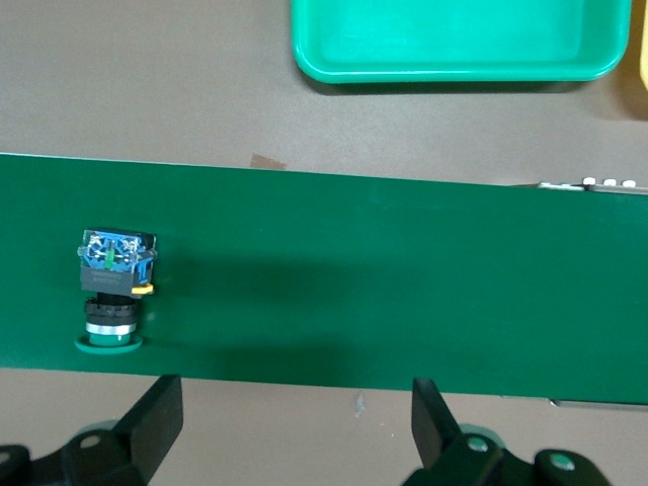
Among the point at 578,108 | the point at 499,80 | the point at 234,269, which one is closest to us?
the point at 234,269

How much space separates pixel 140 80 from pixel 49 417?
0.312 meters

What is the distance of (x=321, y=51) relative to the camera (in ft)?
1.023

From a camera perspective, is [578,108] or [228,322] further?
[578,108]

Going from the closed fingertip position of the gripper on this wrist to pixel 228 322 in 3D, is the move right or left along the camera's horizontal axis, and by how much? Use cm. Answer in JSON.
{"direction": "left", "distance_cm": 5.7}

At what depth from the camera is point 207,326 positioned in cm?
26.9

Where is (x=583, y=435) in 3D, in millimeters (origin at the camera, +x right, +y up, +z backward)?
(239, -178, -361)

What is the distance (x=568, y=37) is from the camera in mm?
314

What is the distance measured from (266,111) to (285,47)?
0.175 ft

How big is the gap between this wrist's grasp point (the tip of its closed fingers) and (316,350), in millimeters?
109

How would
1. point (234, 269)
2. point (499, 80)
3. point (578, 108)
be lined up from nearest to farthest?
point (234, 269) < point (499, 80) < point (578, 108)

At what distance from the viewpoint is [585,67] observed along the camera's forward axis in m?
0.297

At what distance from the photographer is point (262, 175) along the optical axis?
0.257m

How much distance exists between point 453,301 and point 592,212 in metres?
0.112

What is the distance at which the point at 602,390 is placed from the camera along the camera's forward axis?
281 mm

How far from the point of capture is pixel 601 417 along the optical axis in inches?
14.11

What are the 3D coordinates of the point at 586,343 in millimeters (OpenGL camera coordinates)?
(185, -71, -276)

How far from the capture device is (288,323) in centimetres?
27.0

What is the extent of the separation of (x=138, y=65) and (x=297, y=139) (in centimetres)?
14.2

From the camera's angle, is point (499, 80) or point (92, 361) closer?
point (92, 361)

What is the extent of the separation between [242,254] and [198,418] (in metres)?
0.188

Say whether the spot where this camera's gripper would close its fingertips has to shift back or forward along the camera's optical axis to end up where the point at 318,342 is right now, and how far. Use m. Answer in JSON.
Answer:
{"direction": "forward", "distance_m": 0.108}

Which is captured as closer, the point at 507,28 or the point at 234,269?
the point at 234,269

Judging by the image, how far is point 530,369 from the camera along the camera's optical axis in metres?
0.277

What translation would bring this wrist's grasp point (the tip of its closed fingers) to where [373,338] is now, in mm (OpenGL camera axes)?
(43, -5, -108)

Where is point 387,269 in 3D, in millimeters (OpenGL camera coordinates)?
(41, -17, -266)

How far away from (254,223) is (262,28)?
16.8 centimetres
